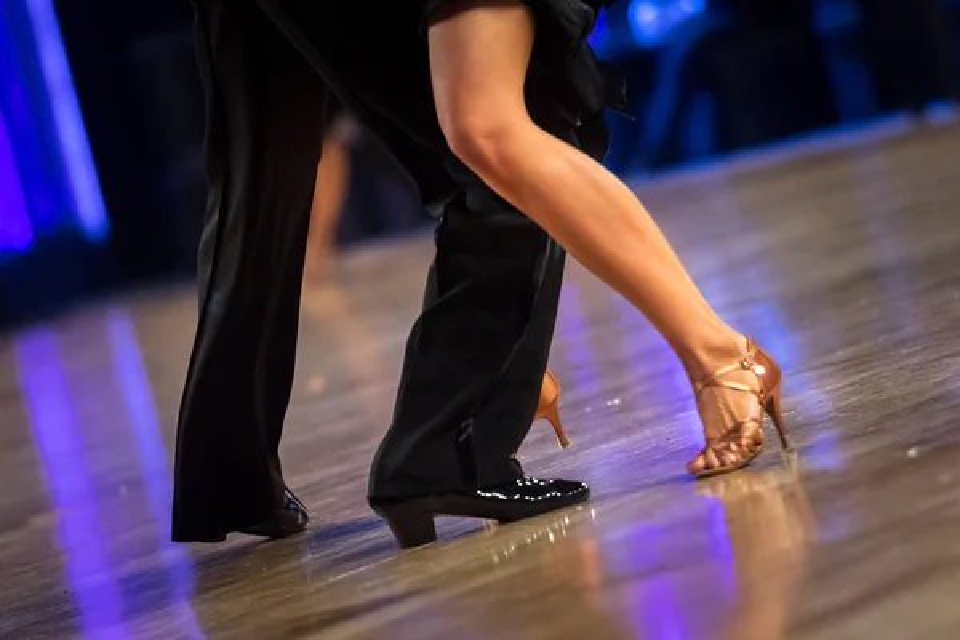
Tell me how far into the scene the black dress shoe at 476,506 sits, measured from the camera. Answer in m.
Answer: Around 3.192m
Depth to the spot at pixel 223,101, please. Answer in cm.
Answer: Around 328.1cm
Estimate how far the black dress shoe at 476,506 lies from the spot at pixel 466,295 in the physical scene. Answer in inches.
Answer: Around 11.1in
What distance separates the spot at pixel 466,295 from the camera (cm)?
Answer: Around 325.2cm
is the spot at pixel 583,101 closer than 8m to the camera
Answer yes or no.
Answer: Yes
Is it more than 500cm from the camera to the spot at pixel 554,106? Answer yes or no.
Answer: No
